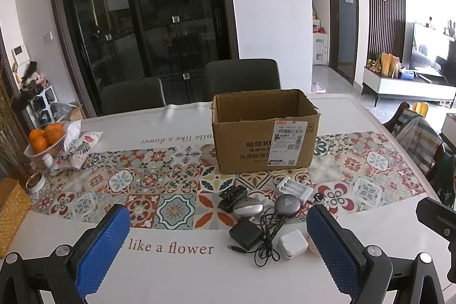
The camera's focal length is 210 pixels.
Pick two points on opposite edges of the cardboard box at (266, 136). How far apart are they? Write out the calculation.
Real span ≈ 20.8 cm
Edge pixels: (263, 90), (269, 170)
Apparent span = √((269 - 263)² + (170 - 90)²) = 80 px
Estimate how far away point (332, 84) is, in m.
2.733
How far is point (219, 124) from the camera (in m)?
0.439
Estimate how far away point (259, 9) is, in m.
1.327
